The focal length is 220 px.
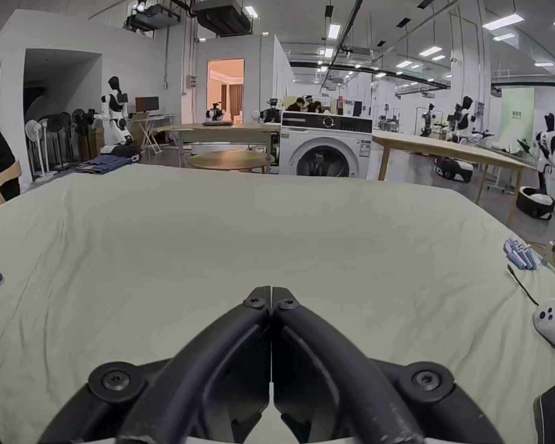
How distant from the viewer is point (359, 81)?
653.1 cm

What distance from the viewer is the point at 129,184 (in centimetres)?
76.2

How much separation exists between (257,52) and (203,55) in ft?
5.385

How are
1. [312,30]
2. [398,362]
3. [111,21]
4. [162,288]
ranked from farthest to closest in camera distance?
[312,30], [111,21], [162,288], [398,362]

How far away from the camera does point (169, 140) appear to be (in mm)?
5199

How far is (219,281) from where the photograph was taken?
370 millimetres

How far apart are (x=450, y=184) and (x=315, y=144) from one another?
11.149 feet

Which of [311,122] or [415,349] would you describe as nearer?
[415,349]

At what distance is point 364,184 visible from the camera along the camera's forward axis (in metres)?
0.914

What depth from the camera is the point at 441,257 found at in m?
0.435

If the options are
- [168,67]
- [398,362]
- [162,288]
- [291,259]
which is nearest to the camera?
[398,362]

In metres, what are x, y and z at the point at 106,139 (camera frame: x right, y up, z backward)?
(-3.731, 1.652, -3.700)

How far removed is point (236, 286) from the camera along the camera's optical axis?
0.362 metres

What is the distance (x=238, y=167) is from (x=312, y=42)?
805.3 cm

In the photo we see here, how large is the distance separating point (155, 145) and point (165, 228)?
186.35 inches

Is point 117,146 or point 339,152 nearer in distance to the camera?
point 339,152

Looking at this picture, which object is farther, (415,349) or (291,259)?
(291,259)

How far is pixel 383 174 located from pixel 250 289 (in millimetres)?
1364

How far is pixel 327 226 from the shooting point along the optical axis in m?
0.572

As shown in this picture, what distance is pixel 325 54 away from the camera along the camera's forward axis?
6.662 m

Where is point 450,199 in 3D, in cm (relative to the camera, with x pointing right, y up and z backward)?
(75.1, 7.0, -78.6)

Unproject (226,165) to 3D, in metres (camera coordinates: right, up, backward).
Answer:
(-0.390, 0.430, -1.647)

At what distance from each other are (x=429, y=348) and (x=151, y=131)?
204.67 inches
